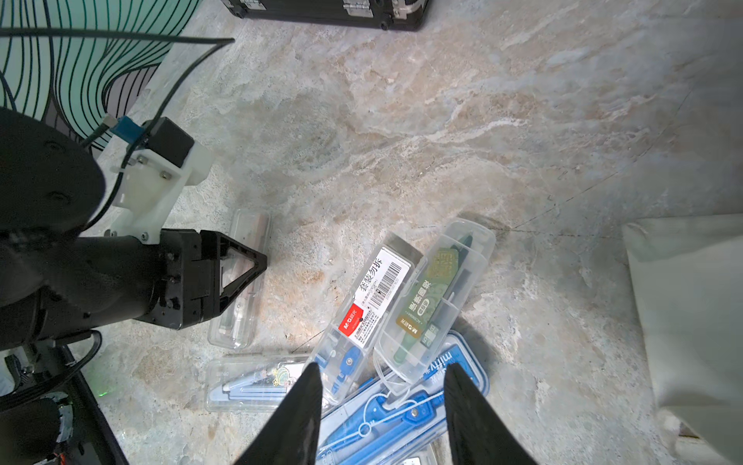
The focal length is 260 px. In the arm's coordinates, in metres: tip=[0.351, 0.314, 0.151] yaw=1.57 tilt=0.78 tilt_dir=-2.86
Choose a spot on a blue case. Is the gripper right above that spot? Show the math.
Blue case: at (370, 431)
Spot straight below the gripper: (416, 342)
Offset right in the image ≈ -0.040 m
Offset up in the image ≈ -0.064 m
Image right, in the arm's axes = (cos(yaw), sin(yaw)) = (cos(1.57), sin(1.57)) = (0.001, 1.000)
Image up, in the arm's axes = (-sin(yaw), cos(yaw)) = (-1.000, 0.001)
Move = offset right × image right + offset up × image up = -0.040 × (0.001, 1.000) + (-0.064) × (-1.000, 0.001) = (0.064, -0.040) m
New position = tip + move = (0.351, 0.314) + (0.064, -0.040) = (0.415, 0.274) m
Length of the move = √(0.064² + (-0.040)²) = 0.075 m
Lined up (within 0.02 m)? 0.075 ≥ 0.02, so no
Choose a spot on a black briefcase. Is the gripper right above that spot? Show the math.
Black briefcase: at (388, 20)
Spot straight below the gripper: (416, 342)
Offset right in the image ≈ -0.022 m
Offset up in the image ≈ 0.308 m
Image right, in the arm's axes = (cos(yaw), sin(yaw)) = (cos(1.57), sin(1.57)) = (0.001, 1.000)
Image up, in the arm's axes = (-sin(yaw), cos(yaw)) = (-1.000, 0.001)
Move = offset right × image right + offset up × image up = -0.022 × (0.001, 1.000) + 0.308 × (-1.000, 0.001) = (-0.308, -0.022) m
New position = tip + move = (0.351, 0.314) + (-0.308, -0.022) = (0.043, 0.292) m
Length of the move = √((-0.308)² + (-0.022)²) = 0.309 m
Lined up (within 0.02 m)? 0.309 ≥ 0.02, so no
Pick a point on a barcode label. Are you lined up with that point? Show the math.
Barcode label: at (380, 285)
Spot straight below the gripper: (416, 342)
Offset right in the image ≈ -0.032 m
Offset up in the image ≈ 0.041 m
Image right, in the arm's axes = (cos(yaw), sin(yaw)) = (cos(1.57), sin(1.57)) = (0.001, 1.000)
Image up, in the arm's axes = (-sin(yaw), cos(yaw)) = (-1.000, 0.001)
Move = offset right × image right + offset up × image up = -0.032 × (0.001, 1.000) + 0.041 × (-1.000, 0.001) = (-0.041, -0.032) m
New position = tip + move = (0.351, 0.314) + (-0.041, -0.032) = (0.310, 0.282) m
Length of the move = √((-0.041)² + (-0.032)²) = 0.052 m
Lined up (within 0.02 m)? 0.052 ≥ 0.02, so no
